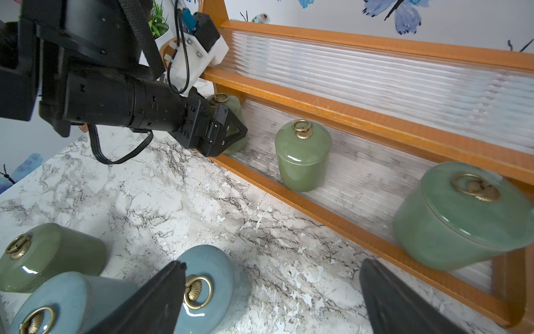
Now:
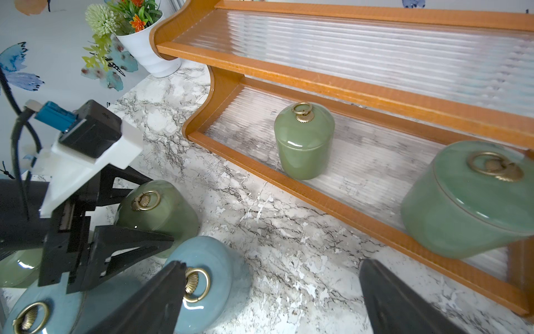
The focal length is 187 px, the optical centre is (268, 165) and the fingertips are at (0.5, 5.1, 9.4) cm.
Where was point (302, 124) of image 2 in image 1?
[301, 140]
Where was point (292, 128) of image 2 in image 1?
[292, 143]
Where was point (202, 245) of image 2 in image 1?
[204, 253]
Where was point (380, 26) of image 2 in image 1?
[374, 54]
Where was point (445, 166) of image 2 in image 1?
[431, 185]
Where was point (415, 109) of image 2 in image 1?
[403, 134]
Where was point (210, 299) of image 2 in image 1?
[212, 307]
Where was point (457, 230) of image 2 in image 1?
[443, 245]
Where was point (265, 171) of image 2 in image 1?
[265, 182]
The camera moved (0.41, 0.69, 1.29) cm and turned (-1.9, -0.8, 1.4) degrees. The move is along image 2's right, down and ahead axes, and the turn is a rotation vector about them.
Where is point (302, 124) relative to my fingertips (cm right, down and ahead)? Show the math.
In image 1: (301, 140)
Lens distortion: small
Without the rotation = (301, 140) rotated by (1.9, 0.8, -1.4) degrees = (303, 133)
Shift in y = 133 - 124 = 9 px, too small to triangulate
Depth by eye ≈ 21.8 cm
Right of the camera ≈ 4.0 cm
Down from the camera ≈ -4.4 cm
From the fingertips = (right, down, depth) - fingertips = (4.0, -4.4, 21.8) - (0.5, 5.1, 9.4) = (3.5, -9.5, 12.4) cm
Is that point where the fingertips would close? no
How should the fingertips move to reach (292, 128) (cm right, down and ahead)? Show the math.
In image 1: (292, 143)
Lens distortion: small
Without the rotation = (292, 143) rotated by (1.9, 0.8, -1.4) degrees = (294, 136)
Shift in y = 136 - 128 = 8 px, too small to triangulate
Depth by eye ≈ 22.1 cm
Right of the camera ≈ 2.8 cm
Down from the camera ≈ -4.1 cm
From the fingertips = (right, down, depth) - fingertips = (2.8, -4.1, 22.1) - (0.5, 5.1, 9.4) = (2.3, -9.2, 12.7) cm
Is that point where the fingertips would close? no
